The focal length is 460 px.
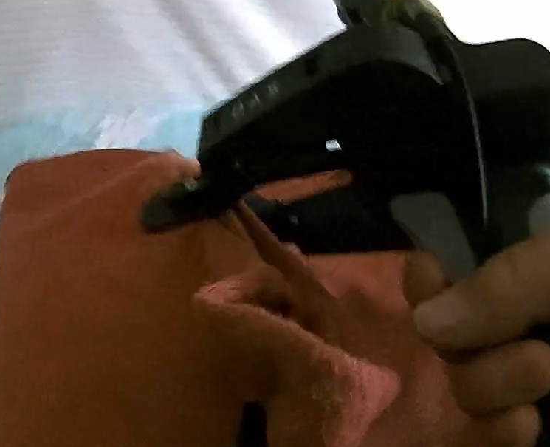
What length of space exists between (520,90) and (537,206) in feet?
0.094

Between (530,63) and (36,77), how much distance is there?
40.8cm

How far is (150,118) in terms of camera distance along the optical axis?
0.423m

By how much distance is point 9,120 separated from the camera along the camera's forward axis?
0.382 m

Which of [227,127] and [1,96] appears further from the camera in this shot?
[1,96]

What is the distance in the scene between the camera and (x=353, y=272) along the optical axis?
197 millimetres

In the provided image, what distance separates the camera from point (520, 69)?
9.9cm

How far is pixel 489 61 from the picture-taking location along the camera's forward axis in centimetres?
10.3

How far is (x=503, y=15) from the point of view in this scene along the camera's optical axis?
1.729 ft

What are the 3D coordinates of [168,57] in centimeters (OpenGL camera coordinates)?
(-10.0, 16.2, -41.2)

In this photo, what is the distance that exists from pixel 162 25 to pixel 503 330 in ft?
1.317

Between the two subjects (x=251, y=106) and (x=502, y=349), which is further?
(x=251, y=106)

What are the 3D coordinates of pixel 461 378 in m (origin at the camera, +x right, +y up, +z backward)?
(0.045, -0.036, -0.098)

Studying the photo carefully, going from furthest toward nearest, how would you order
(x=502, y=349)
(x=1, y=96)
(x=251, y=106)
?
(x=1, y=96), (x=251, y=106), (x=502, y=349)

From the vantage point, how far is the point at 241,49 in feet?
1.416

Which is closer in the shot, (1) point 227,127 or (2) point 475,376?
(2) point 475,376

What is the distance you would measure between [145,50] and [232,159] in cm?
32.8

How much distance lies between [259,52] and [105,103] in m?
0.158

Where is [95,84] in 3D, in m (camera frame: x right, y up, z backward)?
(-0.168, 0.137, -0.398)

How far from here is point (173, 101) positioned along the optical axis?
43.4 centimetres

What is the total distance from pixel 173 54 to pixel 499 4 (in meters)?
0.431

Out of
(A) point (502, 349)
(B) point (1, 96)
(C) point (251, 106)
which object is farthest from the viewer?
(B) point (1, 96)

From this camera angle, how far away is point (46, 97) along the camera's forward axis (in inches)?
15.21
